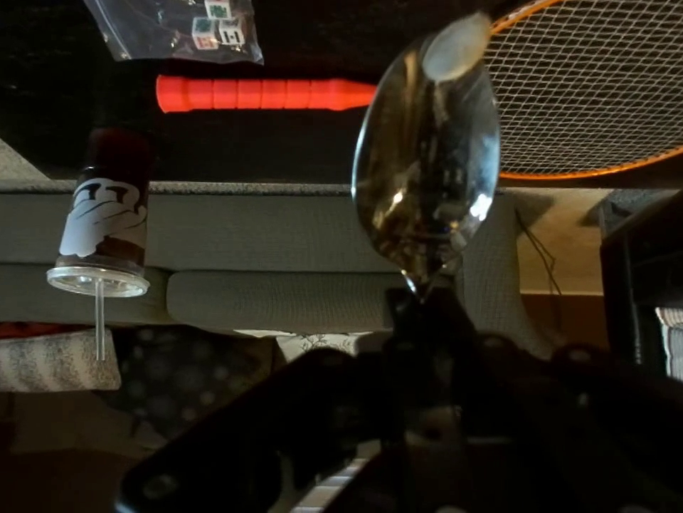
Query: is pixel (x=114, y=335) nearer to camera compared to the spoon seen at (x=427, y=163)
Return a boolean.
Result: false
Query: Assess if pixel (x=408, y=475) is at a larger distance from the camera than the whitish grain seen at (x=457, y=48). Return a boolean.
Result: false
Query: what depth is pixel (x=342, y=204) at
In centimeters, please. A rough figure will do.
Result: Roughly 146 centimeters.
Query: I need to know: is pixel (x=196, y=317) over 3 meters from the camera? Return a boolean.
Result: false
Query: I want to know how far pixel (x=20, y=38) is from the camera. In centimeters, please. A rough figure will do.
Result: 39 centimeters from the camera.
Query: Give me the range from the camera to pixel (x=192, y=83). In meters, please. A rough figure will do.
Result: It's roughly 0.41 meters from the lens.
